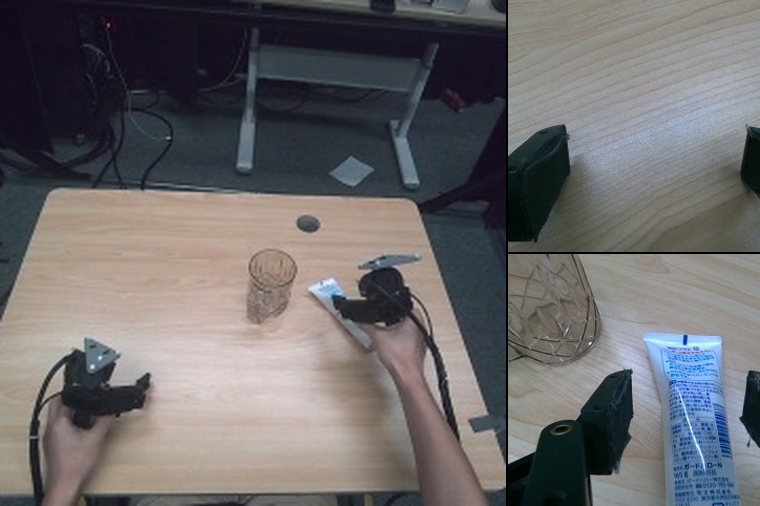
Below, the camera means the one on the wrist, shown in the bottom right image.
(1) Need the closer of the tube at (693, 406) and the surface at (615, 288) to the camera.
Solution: the tube at (693, 406)
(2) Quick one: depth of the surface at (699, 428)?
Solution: 12.0 cm
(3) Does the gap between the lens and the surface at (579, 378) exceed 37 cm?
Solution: no
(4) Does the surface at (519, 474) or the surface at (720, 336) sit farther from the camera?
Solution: the surface at (720, 336)
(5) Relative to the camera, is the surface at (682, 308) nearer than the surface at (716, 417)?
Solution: no
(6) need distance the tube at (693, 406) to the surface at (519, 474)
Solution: 8.8 cm
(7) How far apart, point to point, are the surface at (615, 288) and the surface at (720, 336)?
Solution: 10.9 cm
